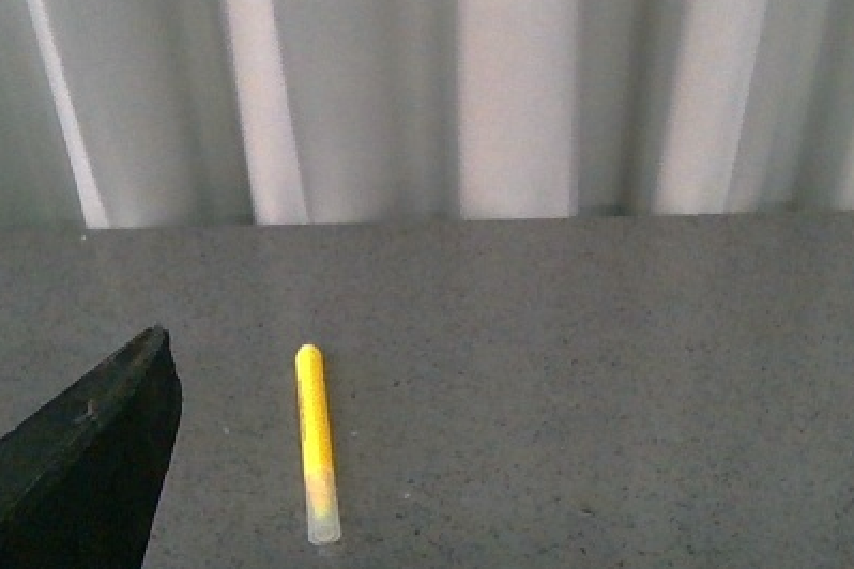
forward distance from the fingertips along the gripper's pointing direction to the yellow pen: 25 centimetres.
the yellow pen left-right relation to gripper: Left.
